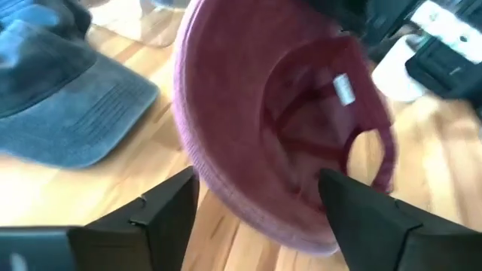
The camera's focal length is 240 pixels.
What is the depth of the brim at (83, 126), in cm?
23.1
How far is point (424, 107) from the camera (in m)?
0.475
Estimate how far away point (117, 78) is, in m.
0.268
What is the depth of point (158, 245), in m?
0.064
